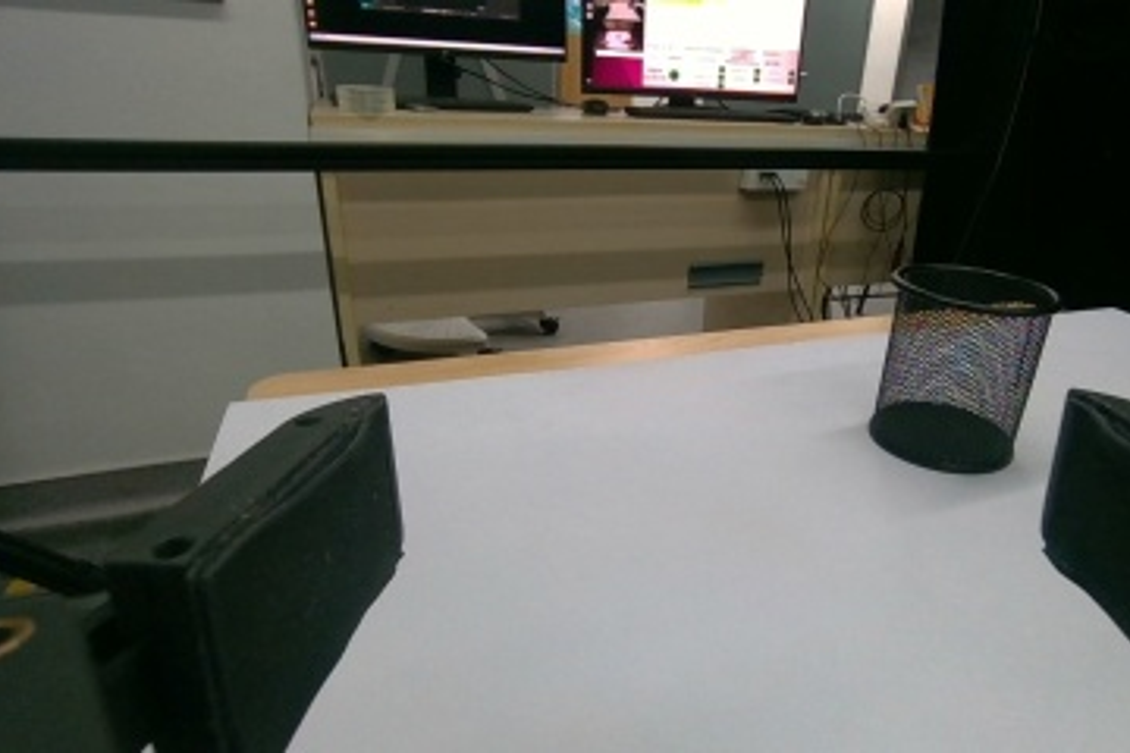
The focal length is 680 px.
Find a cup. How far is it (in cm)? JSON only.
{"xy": [971, 318], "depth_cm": 34.6}
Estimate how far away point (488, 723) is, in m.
0.218
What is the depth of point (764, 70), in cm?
182.5
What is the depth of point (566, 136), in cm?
136.9
